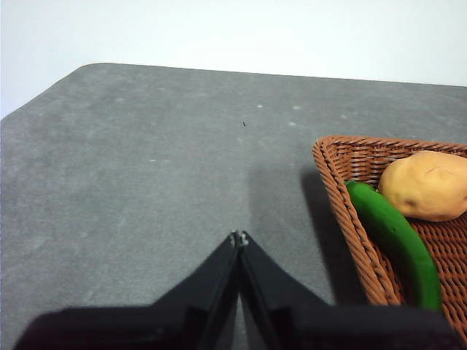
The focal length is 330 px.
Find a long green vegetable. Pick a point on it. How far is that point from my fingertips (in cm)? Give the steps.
Where the fingertips would meet: at (238, 242), depth ≈ 13.3 cm
Long green vegetable: at (387, 225), depth ≈ 27.6 cm
Ahead = object depth − fingertip depth = 27.6 − 13.3 = 14.3 cm
Right of the fingertips ≈ 12.3 cm
Down from the fingertips ≈ 1.5 cm
Total distance = √(ahead² + right² + down²) = √(14.3² + 12.3² + 1.5²) = 18.9 cm
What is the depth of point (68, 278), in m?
0.257
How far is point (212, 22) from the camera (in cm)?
69.1
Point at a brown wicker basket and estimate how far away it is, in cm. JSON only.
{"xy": [344, 158], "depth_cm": 35.7}
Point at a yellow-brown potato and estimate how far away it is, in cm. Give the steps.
Location: (424, 184)
Edges: (422, 151), (422, 219)
Size in pixels = 219 − 151 = 68 px
Real size ≈ 6.4 cm
Distance = focal length × real size ÷ size in pixels = 330 × 6.4 ÷ 68 = 31.1 cm
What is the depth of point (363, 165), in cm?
36.3
